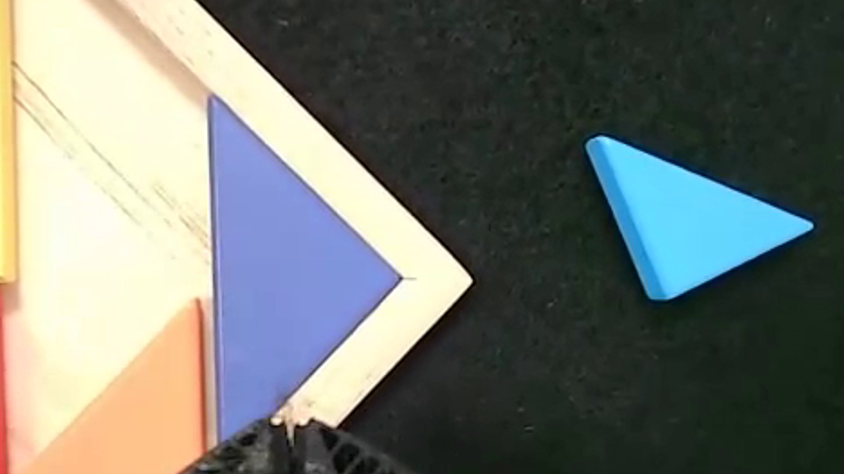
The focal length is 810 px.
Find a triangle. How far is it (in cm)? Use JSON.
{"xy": [688, 227], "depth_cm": 15.5}
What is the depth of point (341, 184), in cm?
14.8
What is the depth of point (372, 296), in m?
0.149
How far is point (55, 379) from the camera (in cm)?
14.8
